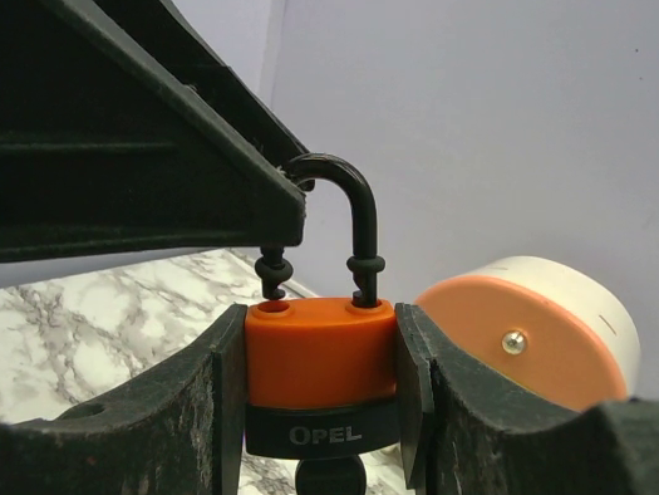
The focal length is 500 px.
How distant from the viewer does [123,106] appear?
0.11 m

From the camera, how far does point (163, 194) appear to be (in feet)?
0.37

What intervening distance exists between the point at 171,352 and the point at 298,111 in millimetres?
453

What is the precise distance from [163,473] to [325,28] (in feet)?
2.68

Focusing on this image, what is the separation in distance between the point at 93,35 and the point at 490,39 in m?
0.64

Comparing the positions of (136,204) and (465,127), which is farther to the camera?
(465,127)

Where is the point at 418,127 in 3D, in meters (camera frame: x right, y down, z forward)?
(0.130, -0.174, 0.715)

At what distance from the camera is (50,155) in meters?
0.11

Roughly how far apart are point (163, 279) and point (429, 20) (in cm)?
54.9

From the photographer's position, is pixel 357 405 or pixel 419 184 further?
pixel 419 184

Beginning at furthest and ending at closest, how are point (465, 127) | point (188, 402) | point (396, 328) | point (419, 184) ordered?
1. point (419, 184)
2. point (465, 127)
3. point (396, 328)
4. point (188, 402)

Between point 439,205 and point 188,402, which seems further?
point 439,205

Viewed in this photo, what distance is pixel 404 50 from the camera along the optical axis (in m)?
0.71

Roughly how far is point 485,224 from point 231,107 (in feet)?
1.88

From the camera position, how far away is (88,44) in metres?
0.10

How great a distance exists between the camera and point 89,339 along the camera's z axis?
0.60 metres

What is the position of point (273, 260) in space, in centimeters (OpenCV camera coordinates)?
(-1.5, 0.4, 13.5)

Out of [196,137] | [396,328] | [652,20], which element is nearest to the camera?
[196,137]

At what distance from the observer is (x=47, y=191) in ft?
0.36

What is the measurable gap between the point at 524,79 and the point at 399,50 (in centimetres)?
19.0

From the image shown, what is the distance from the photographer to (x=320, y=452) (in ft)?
0.44

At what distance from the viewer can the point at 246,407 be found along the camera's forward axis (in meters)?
0.13

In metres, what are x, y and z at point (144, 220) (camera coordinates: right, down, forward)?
(-0.043, -0.006, 0.116)
